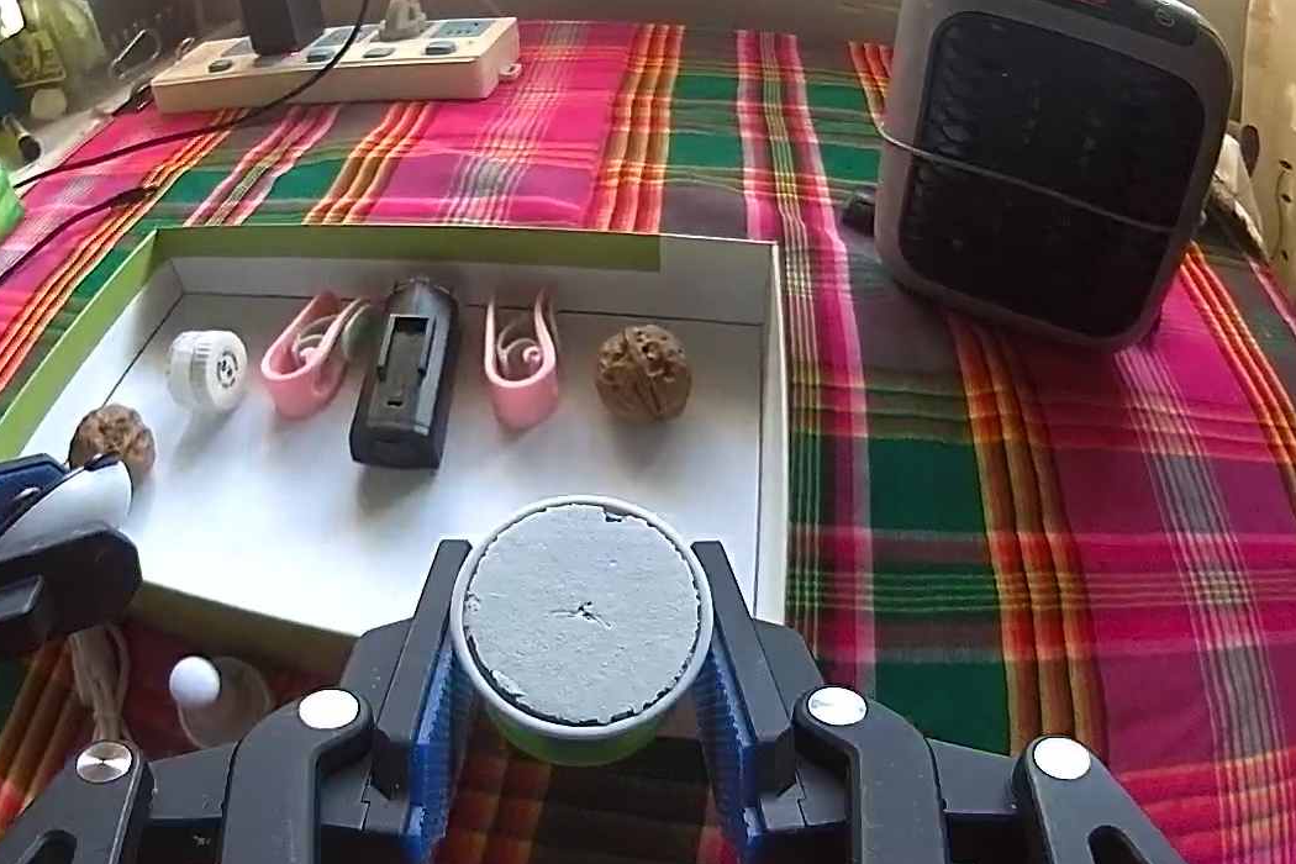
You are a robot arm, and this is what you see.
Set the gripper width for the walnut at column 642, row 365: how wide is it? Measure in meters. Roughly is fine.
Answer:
It's about 0.03 m across.
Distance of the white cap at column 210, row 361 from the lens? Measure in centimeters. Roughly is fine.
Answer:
About 23 cm.
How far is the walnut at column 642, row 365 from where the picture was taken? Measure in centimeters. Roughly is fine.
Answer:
It's 21 cm away.
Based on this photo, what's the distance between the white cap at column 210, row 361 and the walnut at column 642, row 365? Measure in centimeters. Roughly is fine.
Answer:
Close to 14 cm.
